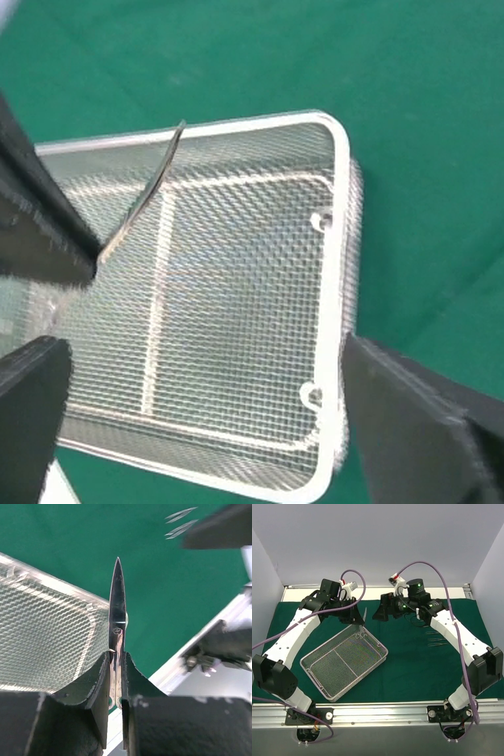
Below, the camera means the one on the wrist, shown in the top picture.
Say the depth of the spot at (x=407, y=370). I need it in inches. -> 4.4
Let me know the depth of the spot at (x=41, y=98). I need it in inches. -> 22.5
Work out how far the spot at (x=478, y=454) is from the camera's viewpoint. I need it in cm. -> 7.5
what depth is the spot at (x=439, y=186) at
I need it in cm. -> 37.3
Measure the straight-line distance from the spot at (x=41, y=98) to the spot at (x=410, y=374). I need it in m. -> 0.572
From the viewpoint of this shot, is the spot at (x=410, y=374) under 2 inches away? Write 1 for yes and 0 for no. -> 0
